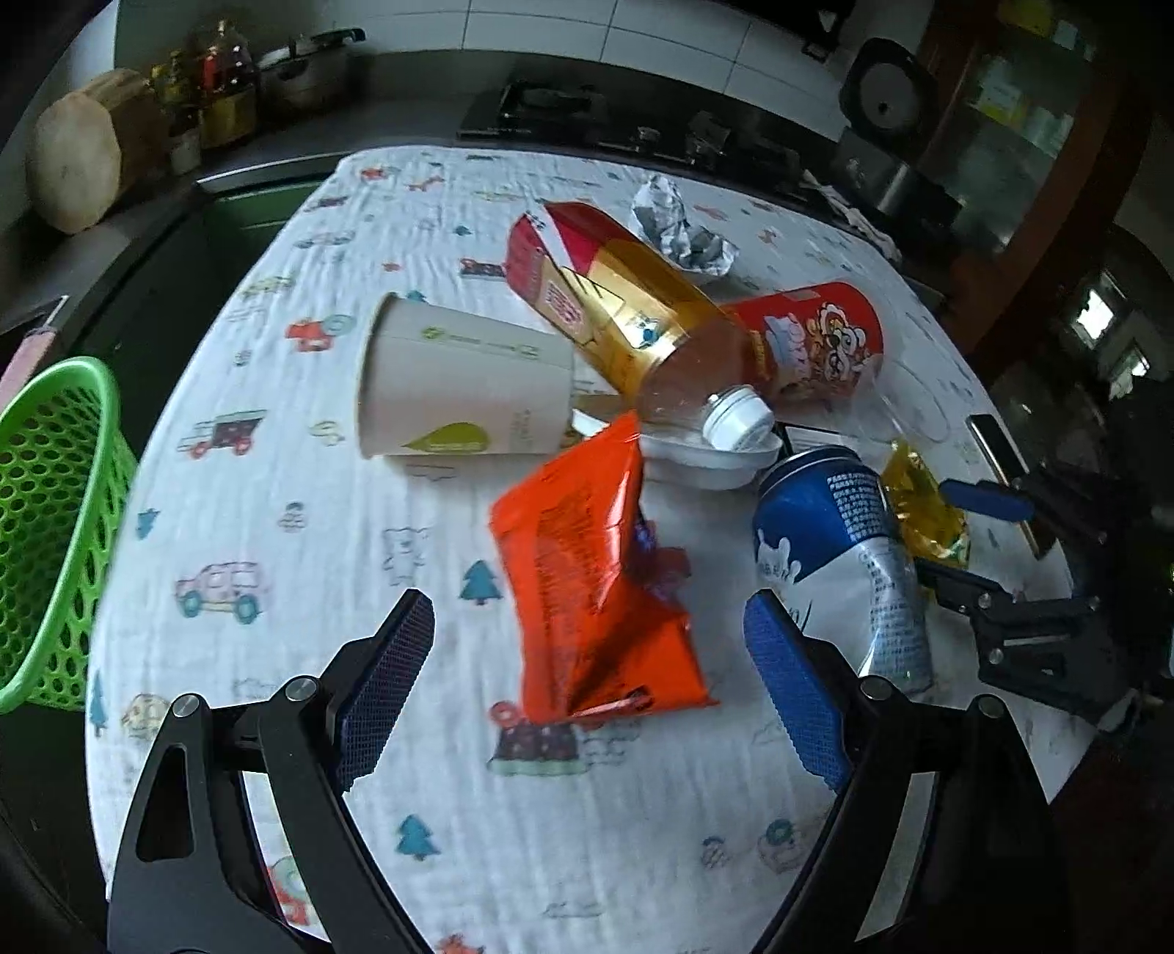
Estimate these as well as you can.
What is the camera-relative position of the brown bottle, in millimeters, with the axes x forward, y left, z up? Answer: (186, -24, 62)
Measured from the camera, what are the coordinates of the red snack tube along x forward, y left, z up? Please use millimeters. Answer: (218, -122, 74)
The camera defines the axes x forward, y left, z up. What's the position of the paper cup relative to it in millimeters? Answer: (162, 51, 32)
